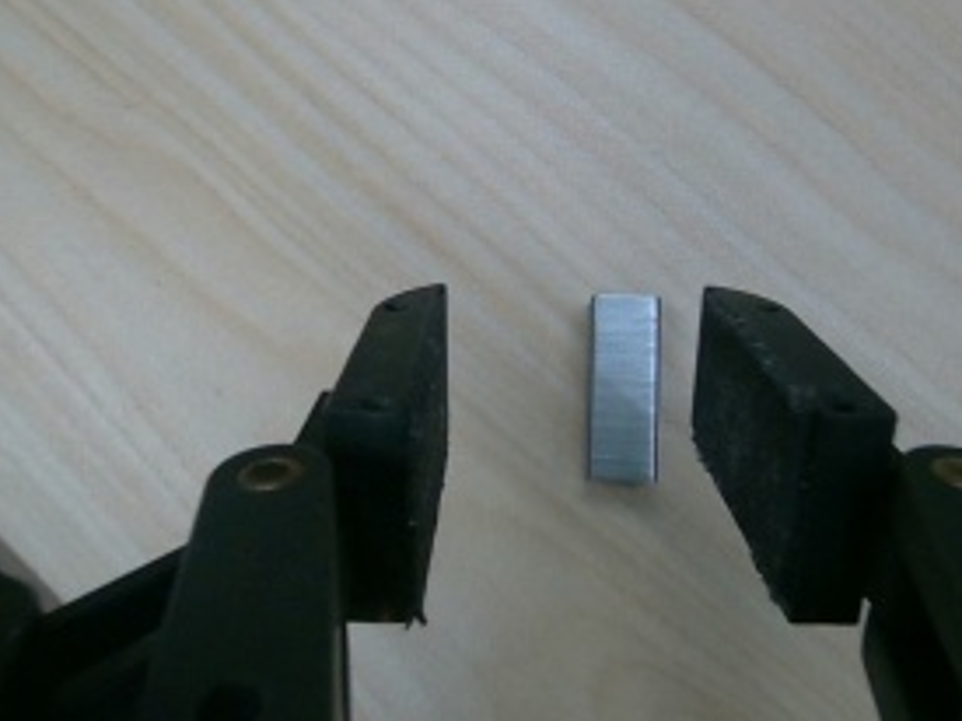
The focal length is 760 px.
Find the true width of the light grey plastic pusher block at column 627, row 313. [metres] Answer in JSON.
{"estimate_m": 0.011}
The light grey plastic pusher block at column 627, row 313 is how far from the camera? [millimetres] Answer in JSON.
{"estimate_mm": 141}
